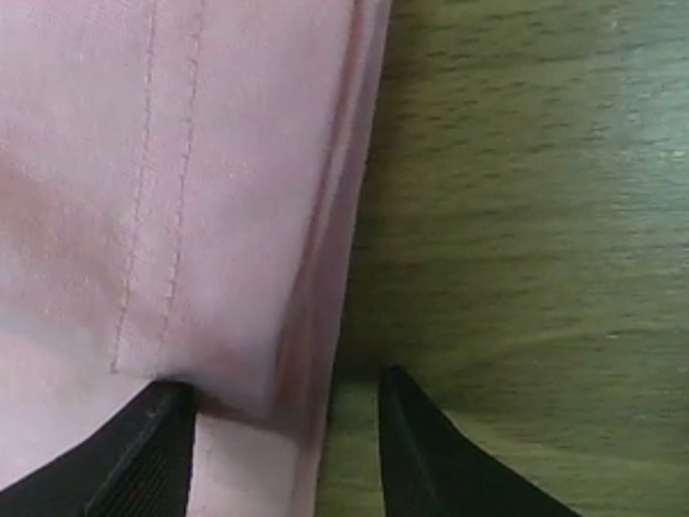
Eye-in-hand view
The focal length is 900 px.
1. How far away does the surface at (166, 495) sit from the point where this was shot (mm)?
120 mm
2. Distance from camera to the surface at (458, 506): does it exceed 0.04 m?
Yes
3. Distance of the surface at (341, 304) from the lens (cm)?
14.2 cm
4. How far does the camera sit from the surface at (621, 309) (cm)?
13.8 cm
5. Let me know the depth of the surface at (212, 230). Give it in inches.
5.2 in
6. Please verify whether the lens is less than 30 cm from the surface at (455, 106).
Yes
